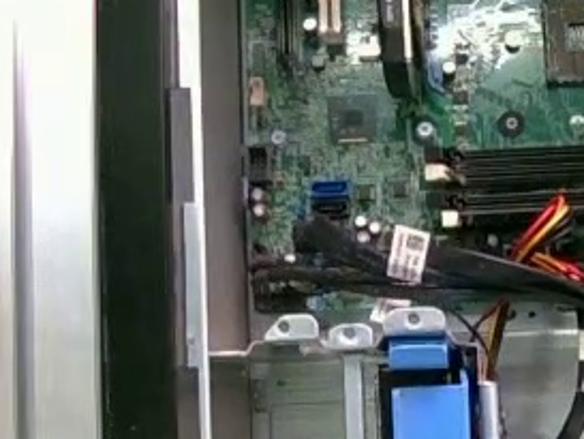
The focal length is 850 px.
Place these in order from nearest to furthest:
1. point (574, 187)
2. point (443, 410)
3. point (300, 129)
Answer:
point (443, 410) < point (574, 187) < point (300, 129)

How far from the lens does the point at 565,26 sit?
37.7 centimetres

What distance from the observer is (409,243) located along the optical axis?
299 millimetres

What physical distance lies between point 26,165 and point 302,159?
0.453 feet

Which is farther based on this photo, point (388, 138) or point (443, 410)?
point (388, 138)

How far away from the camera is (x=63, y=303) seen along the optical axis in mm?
415

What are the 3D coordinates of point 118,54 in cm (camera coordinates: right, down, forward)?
(-4.5, -4.3, 24.0)

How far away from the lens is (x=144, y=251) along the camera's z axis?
230mm

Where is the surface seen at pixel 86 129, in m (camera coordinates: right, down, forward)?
(-0.097, -0.042, 0.427)

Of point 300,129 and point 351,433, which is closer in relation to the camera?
point 351,433

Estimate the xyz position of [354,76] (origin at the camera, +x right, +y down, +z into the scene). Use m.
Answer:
(0.029, -0.064, 0.391)

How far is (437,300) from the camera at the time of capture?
0.308 meters

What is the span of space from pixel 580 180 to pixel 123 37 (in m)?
0.210

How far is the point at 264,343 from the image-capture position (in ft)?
0.778

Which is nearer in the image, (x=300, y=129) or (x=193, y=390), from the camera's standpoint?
(x=193, y=390)

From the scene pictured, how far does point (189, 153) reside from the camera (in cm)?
23.8

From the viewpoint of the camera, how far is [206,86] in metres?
0.350

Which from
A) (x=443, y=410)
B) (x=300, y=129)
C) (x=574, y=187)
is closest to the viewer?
(x=443, y=410)

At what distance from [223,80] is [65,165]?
0.324ft

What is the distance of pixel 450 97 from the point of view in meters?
0.382

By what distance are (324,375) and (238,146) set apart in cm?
10.9

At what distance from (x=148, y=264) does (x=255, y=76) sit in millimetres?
187
